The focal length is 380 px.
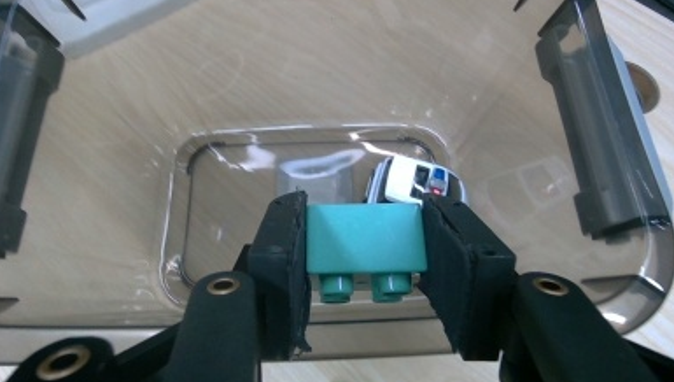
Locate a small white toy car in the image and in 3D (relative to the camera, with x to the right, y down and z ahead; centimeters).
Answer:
(412,179), at (4.3, -0.6, 21.8)

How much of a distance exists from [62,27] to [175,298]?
0.156 metres

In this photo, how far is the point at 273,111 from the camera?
0.281 metres

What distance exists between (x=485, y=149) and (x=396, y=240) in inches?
8.09

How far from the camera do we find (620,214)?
0.424 ft

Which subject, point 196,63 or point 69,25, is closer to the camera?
point 69,25

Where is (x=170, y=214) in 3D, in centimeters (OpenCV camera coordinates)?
(-11.1, 1.6, 25.3)

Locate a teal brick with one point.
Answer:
[365,240]

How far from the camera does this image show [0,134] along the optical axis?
5.51 inches

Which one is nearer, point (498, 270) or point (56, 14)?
point (498, 270)

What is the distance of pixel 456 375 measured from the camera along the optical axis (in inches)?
8.76

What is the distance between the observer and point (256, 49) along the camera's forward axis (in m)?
0.300

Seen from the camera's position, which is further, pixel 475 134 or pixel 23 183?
pixel 475 134

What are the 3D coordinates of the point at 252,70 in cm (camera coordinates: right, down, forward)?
(-6.5, -9.2, 29.3)

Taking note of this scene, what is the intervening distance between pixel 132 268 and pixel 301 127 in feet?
0.483

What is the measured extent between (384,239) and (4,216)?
14.0cm

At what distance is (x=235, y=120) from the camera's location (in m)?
0.278

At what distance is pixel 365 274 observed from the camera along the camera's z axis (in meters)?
0.092

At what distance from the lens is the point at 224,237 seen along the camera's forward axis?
0.247 meters

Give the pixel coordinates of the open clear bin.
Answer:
(606, 146)
